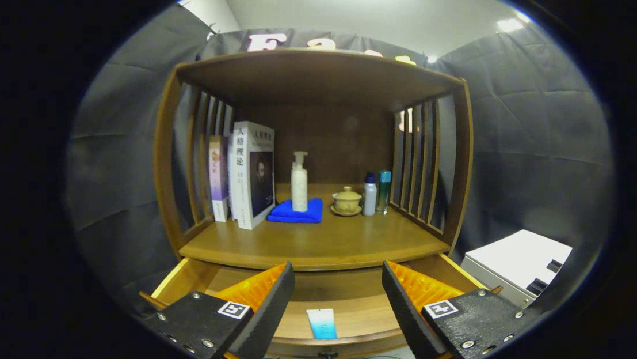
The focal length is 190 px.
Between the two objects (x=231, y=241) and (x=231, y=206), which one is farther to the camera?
(x=231, y=206)

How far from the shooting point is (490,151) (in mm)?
714

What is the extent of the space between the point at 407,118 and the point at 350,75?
26.0 centimetres

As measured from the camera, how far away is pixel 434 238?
33.0cm

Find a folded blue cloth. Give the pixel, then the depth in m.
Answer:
(291, 216), 0.456 m

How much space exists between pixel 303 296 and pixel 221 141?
43.4cm

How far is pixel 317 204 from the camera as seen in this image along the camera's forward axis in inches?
21.84

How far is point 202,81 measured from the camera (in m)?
0.283

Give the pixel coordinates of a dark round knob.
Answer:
(327, 357)

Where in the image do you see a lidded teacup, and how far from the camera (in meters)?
(347, 201), 0.493 meters

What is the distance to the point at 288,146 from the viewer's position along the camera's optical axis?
58.2 centimetres

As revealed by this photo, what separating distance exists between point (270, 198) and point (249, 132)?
0.224 meters

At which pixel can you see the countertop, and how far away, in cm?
[314,244], 34.0 cm

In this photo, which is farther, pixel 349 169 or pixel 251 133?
pixel 349 169

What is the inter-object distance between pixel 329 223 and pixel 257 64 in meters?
0.429

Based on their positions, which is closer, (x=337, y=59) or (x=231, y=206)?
(x=337, y=59)

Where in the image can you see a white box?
(516, 264)

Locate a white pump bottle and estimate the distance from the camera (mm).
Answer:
(300, 181), 496 mm

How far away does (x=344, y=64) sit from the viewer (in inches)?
10.63

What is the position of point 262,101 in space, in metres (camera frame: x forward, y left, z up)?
(0.488, 0.169, 0.260)

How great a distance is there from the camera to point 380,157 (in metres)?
0.612

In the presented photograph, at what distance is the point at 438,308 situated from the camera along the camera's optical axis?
5.3 cm

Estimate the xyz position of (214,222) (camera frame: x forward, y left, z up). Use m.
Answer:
(0.414, 0.267, -0.121)
